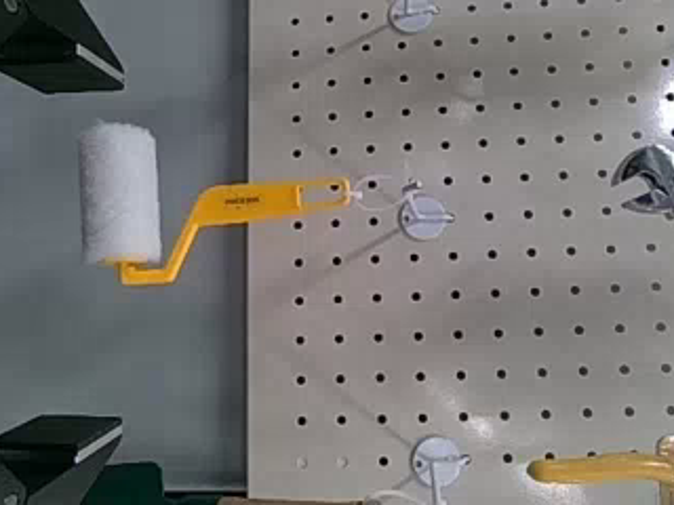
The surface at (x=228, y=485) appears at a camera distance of 36 cm.
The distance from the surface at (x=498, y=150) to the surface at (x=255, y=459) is 30 cm.
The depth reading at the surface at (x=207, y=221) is 27 cm.
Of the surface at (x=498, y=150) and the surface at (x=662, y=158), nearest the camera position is the surface at (x=662, y=158).
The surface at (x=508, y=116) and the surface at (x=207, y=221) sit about 24 cm from each other.
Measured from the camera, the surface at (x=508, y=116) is 35 cm away.
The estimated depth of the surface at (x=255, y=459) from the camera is 33 cm.
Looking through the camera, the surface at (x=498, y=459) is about 32 cm away.
